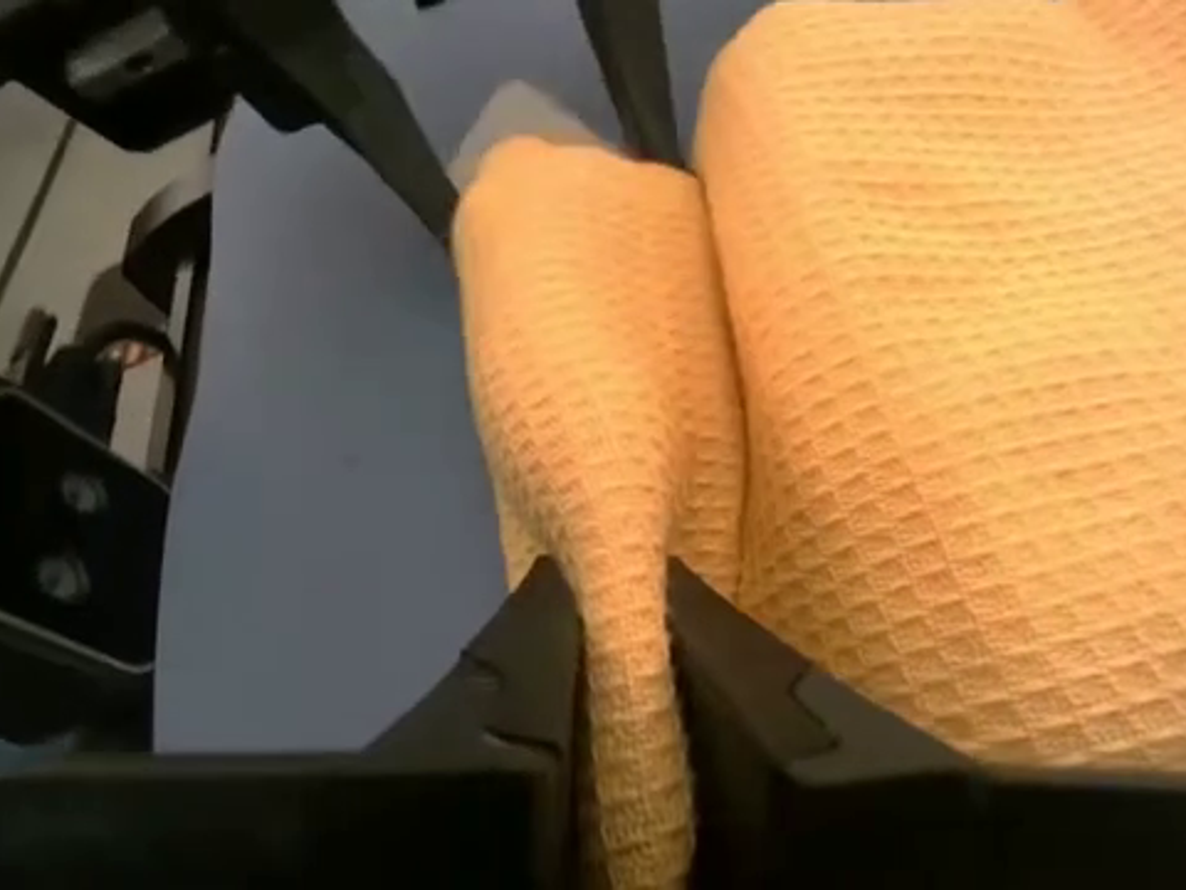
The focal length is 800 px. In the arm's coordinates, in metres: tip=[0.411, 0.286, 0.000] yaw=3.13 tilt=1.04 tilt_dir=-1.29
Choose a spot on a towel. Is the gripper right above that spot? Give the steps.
Towel: at (611, 495)
Spot straight below the gripper: (617, 583)
Error right in the picture ≈ 0.007 m
Error up in the picture ≈ 0.001 m
Picture right, in the arm's axes = (cos(yaw), sin(yaw)) = (cos(3.13), sin(3.13)) = (-1.000, 0.012)
Picture up, in the arm's axes = (-sin(yaw), cos(yaw)) = (-0.012, -1.000)
Move = error right × picture right + error up × picture up = 0.007 × (-1.000, 0.012) + 0.001 × (-0.012, -1.000) = (-0.007, -0.001) m
New position = tip + move = (0.411, 0.286) + (-0.007, -0.001) = (0.404, 0.285) m
Length of the move = √((-0.007)² + (-0.001)²) = 0.007 m
Lined up (within 0.02 m)? 0.007 < 0.02, so yes
